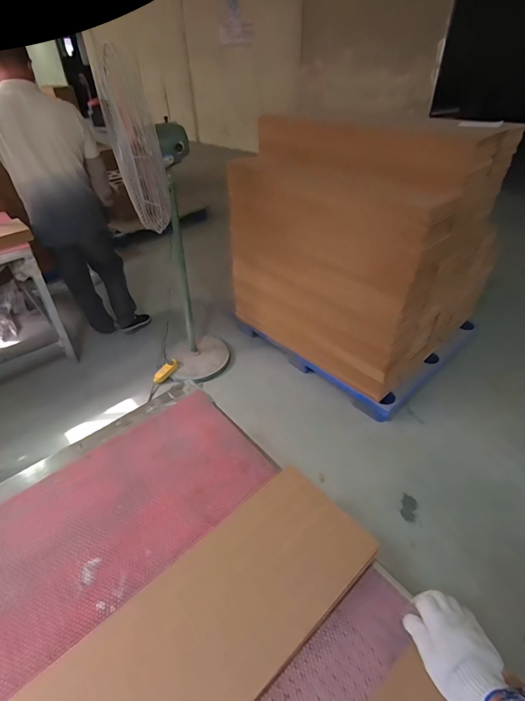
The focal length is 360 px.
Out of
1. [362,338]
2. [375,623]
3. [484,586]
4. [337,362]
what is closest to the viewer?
[375,623]

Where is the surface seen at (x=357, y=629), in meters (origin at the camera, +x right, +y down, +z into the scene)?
(0.146, 0.424, 0.551)

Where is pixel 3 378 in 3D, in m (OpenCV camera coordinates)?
(-1.441, 0.155, 2.011)

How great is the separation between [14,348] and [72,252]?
83.0cm

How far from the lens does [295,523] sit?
580mm

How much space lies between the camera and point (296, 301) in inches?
69.36

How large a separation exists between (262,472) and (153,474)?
0.23m

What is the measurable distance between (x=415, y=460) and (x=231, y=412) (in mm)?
919

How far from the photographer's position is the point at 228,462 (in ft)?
2.51

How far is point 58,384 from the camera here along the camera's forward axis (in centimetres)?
207.8

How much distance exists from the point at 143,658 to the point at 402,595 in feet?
1.31

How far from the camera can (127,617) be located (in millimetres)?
519

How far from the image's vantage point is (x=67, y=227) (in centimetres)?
191.0

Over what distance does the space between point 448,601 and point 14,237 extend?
2.03m

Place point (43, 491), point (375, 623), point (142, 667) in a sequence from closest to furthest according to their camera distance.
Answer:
point (142, 667) → point (375, 623) → point (43, 491)

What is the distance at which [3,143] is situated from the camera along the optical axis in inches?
60.31

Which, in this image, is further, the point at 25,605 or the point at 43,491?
the point at 43,491

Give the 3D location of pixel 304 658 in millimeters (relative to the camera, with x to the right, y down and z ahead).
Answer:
(60, 447, 526)

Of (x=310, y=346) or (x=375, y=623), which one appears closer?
(x=375, y=623)

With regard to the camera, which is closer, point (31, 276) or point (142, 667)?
point (142, 667)

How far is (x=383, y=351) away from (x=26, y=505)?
1.37 meters

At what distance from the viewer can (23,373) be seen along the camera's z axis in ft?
6.80

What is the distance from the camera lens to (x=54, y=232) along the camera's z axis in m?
1.92
